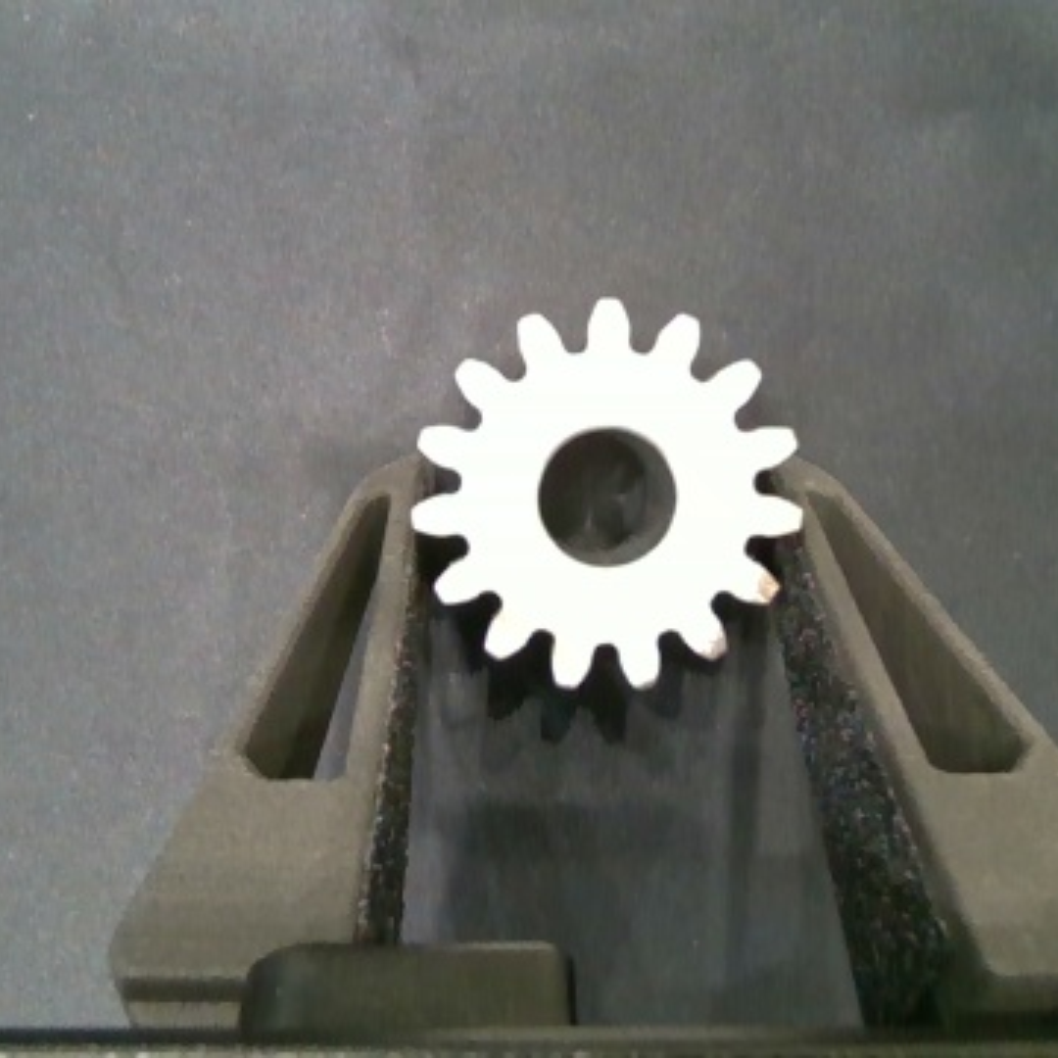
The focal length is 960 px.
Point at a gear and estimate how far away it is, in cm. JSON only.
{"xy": [609, 401], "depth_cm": 10.4}
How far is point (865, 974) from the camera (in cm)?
8.6
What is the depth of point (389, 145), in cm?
12.4
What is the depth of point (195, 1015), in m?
0.064
